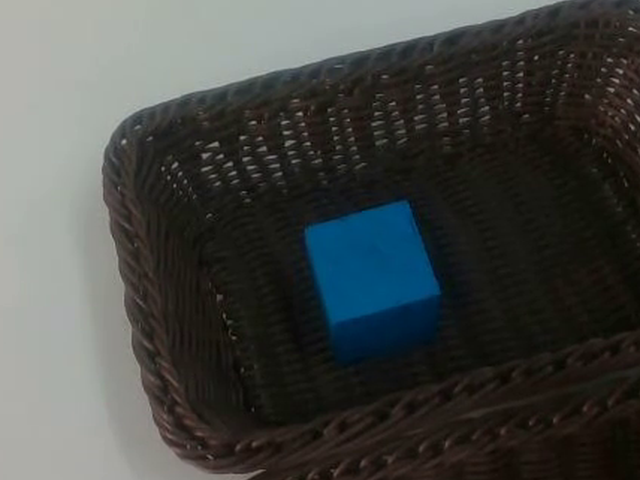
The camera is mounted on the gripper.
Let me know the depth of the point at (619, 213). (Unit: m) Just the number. 0.473
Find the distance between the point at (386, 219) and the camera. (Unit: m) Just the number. 0.410
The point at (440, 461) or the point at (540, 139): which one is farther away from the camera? point at (540, 139)
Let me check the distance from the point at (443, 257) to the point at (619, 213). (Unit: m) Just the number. 0.095
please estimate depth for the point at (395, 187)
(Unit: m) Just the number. 0.487
